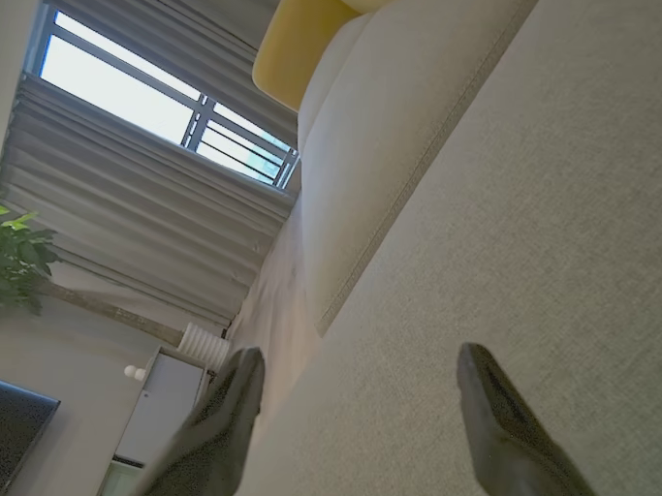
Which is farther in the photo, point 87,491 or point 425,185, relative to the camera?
point 87,491

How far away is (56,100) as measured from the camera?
3.662m

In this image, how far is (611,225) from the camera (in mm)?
186

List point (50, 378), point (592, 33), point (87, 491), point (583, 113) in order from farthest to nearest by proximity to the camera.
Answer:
point (50, 378)
point (87, 491)
point (592, 33)
point (583, 113)

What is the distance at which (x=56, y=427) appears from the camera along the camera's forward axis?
2.706m

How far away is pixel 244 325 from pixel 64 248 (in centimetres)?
169.2

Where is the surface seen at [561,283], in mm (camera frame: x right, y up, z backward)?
(95, -14, -193)

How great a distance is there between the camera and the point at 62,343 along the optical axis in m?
3.297

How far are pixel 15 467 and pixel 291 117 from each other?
2.823 metres

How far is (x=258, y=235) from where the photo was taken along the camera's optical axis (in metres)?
4.071

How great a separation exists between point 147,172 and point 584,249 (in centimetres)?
401.6

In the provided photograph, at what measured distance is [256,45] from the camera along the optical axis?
3.572 m

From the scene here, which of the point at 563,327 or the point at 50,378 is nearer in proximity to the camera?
the point at 563,327

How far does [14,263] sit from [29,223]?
0.340 meters

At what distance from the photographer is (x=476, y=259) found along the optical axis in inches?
10.17

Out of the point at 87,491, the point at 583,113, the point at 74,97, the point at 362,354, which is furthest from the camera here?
the point at 74,97

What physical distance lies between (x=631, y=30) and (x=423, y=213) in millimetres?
169

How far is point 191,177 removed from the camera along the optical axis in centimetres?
389.2

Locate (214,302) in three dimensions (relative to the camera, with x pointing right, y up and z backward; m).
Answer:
(-1.024, -0.488, -4.234)

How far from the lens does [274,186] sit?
156.58 inches

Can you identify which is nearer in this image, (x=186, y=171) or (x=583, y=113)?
(x=583, y=113)

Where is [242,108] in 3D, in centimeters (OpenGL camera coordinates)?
(-64.0, 99.9, -371.2)

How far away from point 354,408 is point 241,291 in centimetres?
400.3
